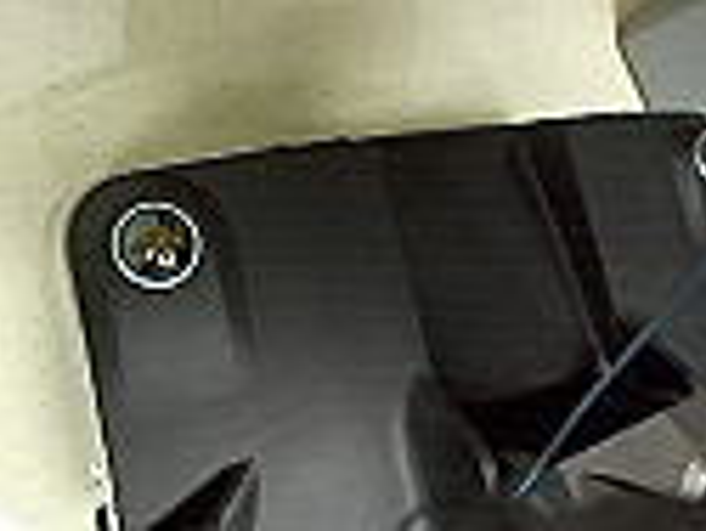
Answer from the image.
How far would I have to move to get from pixel 217,449 to pixel 319,36 in a straight line in mm? No need to be exact. Leave out the unit. 560
What depth does the camera see pixel 217,449 at in mm? No need to be exact. Leave out the unit. 327
camera to pixel 381,460 distance pls
(in mm) No need to be exact. Leave out the unit. 353
Between pixel 110,443 and pixel 697,330, which is nearer the lens? pixel 110,443
What's the depth of pixel 319,36 in this frame in mm? No need to be exact. Leave out the unit. 688
Please identify which of pixel 556,488 and pixel 657,93 is nearest the camera. pixel 556,488
